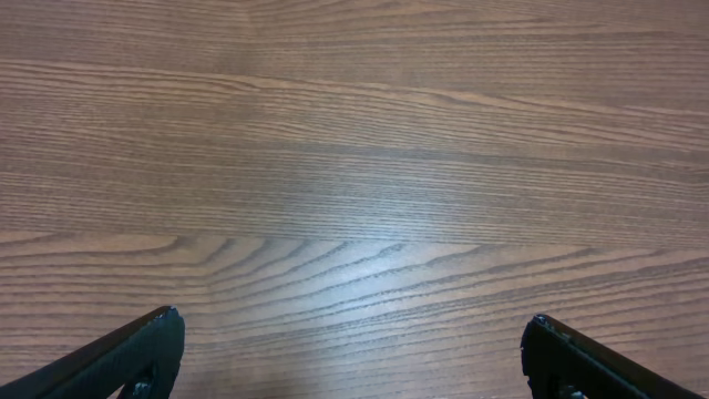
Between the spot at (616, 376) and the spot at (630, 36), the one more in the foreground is the spot at (616, 376).
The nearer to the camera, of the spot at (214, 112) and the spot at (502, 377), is the spot at (502, 377).
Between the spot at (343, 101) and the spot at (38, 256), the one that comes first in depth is the spot at (38, 256).
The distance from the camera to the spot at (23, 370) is 24.3cm.
